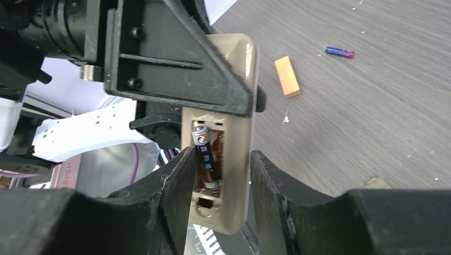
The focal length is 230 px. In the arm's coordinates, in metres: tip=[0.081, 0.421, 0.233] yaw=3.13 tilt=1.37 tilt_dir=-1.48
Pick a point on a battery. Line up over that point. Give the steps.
Battery: pixel (199, 132)
Where the gripper would land: (222, 154)
Gap right in the picture ≈ -0.007 m
Gap up in the picture ≈ 0.010 m
Picture right, in the arm's axes = (cos(yaw), sin(yaw)) = (cos(3.13), sin(3.13)) = (-1.000, 0.012)
Picture up, in the arm's axes = (-sin(yaw), cos(yaw)) = (-0.012, -1.000)
Move = gap right × picture right + gap up × picture up = -0.007 × (-1.000, 0.012) + 0.010 × (-0.012, -1.000) = (0.007, -0.010) m
New position = tip + move = (0.081, 0.421) + (0.007, -0.010) = (0.088, 0.411) m
Length of the move = √(0.007² + (-0.010)²) = 0.012 m
Lined up before moving (within 0.02 m)? 0.012 < 0.02, so yes
